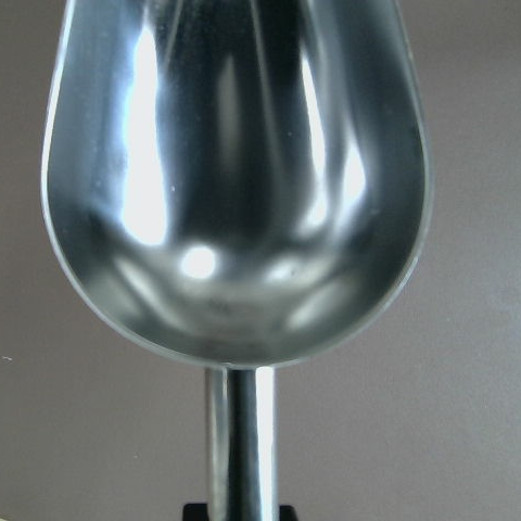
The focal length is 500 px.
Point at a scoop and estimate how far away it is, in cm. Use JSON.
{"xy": [236, 178], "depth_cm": 13.4}
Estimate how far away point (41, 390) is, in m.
0.31
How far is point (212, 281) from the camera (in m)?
0.13
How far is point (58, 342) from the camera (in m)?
0.30
